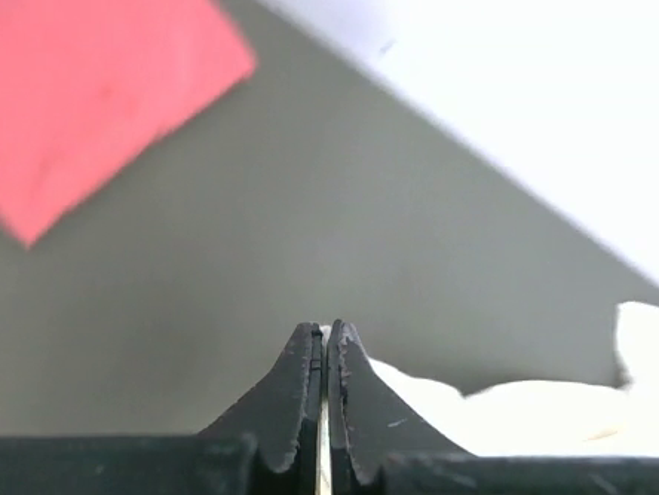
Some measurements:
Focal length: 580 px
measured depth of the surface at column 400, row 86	59.8 cm.
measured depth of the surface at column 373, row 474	4.0 cm.
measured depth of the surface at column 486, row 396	52.9 cm.
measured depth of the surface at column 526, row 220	63.4 cm.
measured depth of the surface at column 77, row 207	41.8 cm.
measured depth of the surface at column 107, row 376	39.1 cm.
